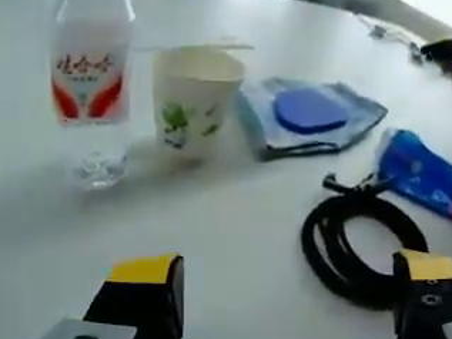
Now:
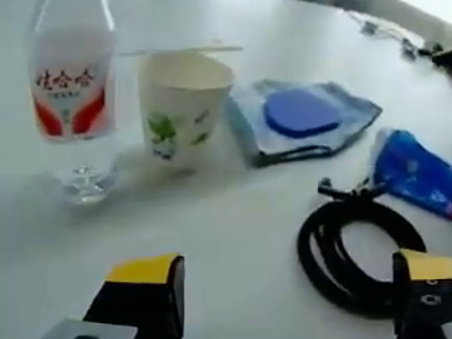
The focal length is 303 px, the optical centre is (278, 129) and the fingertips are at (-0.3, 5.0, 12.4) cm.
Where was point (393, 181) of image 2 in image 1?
[396, 180]
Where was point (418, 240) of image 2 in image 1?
[420, 237]
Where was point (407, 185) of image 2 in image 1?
[410, 185]
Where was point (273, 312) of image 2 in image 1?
[276, 305]
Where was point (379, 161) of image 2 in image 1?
[384, 160]
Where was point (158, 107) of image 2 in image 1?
[173, 97]
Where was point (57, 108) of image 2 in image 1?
[75, 92]
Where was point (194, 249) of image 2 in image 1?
[198, 241]
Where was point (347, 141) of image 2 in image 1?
[353, 139]
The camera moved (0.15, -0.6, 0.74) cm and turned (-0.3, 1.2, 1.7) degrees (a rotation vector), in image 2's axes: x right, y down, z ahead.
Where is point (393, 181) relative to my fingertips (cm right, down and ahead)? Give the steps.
In image 1: (396, 180)
Lens distortion: small
With the camera's turn undone = (396, 180) rotated by (0.3, -1.2, -1.7) degrees = (390, 175)
Parallax in y = 175 − 181 = -6 px, too small to triangulate
Depth by eye ≈ 29.8 cm
Right of the camera ≈ 12.0 cm
Down from the camera ≈ 5.5 cm
From the fingertips = (right, down, depth) − fingertips = (12.0, 5.5, 29.8) − (-0.3, 5.0, 12.4) = (12.3, 0.5, 17.4) cm
Between the fingers? no
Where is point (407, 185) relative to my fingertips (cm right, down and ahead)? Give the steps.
In image 1: (410, 185)
Lens distortion: too large to triangulate
Depth by eye ≈ 29.8 cm
Right of the camera ≈ 13.6 cm
Down from the camera ≈ 6.0 cm
From the fingertips = (right, down, depth) − fingertips = (13.6, 6.0, 29.8) − (-0.3, 5.0, 12.4) = (13.9, 1.0, 17.4) cm
Between the fingers? no
